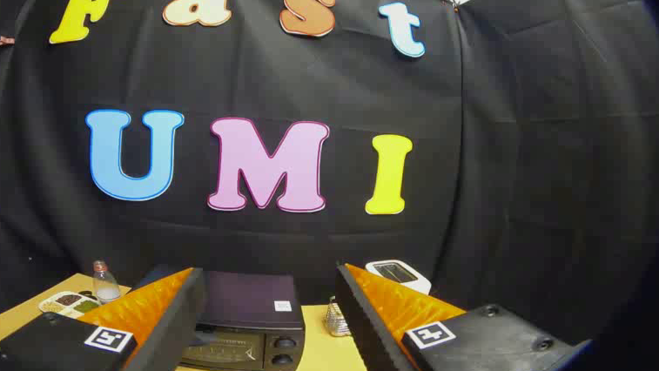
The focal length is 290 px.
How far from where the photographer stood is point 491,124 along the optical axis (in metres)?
0.966

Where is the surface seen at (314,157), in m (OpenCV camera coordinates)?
(-0.045, -0.099, 0.876)

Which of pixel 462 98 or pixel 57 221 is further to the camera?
pixel 462 98

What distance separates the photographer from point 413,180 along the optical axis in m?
1.000

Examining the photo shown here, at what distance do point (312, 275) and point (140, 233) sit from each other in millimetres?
568

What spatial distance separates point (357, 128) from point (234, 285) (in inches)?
25.66

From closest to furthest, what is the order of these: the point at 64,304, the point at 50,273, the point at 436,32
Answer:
the point at 64,304, the point at 50,273, the point at 436,32

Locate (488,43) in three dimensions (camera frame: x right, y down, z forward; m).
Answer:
(0.716, -0.627, 0.921)

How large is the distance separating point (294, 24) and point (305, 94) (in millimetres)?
291

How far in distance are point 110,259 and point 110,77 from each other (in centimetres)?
69.1

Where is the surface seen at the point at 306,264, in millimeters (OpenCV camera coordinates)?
(-64, 295, 898)

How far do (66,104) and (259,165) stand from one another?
70.6cm

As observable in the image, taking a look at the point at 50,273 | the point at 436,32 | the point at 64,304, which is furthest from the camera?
the point at 436,32

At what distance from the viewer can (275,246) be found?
86.0 centimetres

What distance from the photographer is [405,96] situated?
0.964 m

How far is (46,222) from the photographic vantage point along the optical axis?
1.949 feet

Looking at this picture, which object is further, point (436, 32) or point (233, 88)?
point (436, 32)

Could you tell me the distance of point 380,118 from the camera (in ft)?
3.080

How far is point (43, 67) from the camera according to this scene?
1.721 ft

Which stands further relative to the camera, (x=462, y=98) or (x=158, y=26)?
(x=462, y=98)

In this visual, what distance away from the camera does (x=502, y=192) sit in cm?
94.3

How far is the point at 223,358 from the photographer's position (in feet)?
1.272

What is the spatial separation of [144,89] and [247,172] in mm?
442
